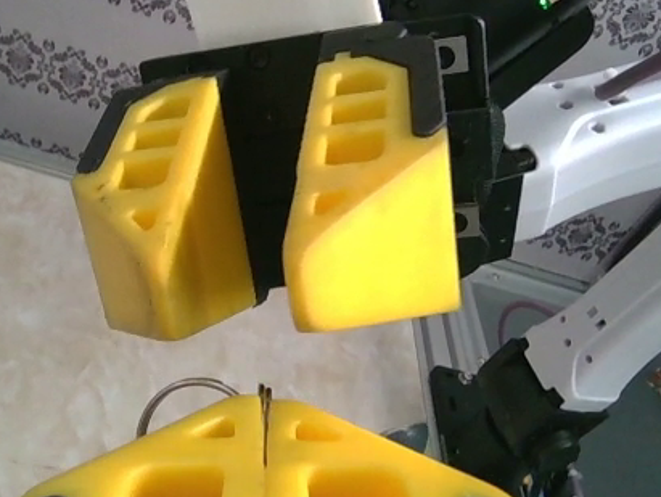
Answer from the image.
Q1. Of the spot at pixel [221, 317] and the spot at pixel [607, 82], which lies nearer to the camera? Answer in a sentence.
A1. From the camera's viewpoint, the closer of the spot at pixel [221, 317] and the spot at pixel [607, 82] is the spot at pixel [221, 317].

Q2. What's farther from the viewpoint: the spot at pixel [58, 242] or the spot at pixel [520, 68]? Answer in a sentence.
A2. Between the spot at pixel [58, 242] and the spot at pixel [520, 68], the one lying at greater depth is the spot at pixel [58, 242].

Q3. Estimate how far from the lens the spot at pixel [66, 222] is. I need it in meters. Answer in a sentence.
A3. The camera is separated from the spot at pixel [66, 222] by 0.618 m.

